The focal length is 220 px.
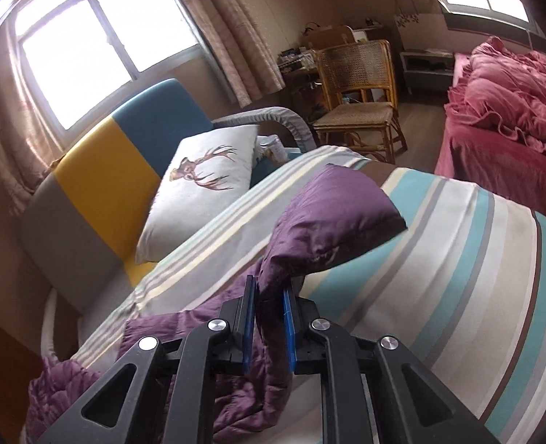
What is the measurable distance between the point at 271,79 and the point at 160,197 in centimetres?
102.7

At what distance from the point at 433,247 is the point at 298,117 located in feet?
2.27

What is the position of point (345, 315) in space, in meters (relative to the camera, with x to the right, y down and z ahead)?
(0.059, 0.075, 0.163)

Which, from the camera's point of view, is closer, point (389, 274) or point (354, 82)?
point (389, 274)

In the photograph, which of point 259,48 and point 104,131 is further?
point 259,48

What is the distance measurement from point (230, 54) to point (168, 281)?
4.315 feet

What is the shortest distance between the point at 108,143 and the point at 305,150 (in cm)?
83.9

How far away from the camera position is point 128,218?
32.67 inches

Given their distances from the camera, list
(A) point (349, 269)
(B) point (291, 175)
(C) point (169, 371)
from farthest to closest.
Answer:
(B) point (291, 175) → (A) point (349, 269) → (C) point (169, 371)

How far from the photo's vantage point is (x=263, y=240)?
276 millimetres

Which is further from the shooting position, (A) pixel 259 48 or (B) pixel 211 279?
(A) pixel 259 48

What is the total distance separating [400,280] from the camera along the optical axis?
6.44 inches

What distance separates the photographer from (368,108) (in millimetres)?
894

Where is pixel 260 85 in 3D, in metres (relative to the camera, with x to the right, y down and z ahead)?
(-0.069, -0.846, 1.206)

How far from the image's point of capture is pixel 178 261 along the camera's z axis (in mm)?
304

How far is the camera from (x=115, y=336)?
0.22 m

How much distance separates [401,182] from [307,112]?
1.32 meters

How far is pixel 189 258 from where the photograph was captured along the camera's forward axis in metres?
0.30

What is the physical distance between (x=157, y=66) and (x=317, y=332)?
1.53m

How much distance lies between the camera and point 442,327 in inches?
4.63

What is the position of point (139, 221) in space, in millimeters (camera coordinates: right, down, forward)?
(-585, -4, 861)

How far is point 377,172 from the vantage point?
11.03 inches

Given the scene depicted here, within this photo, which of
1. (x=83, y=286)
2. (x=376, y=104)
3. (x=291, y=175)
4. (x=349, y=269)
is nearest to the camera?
(x=349, y=269)
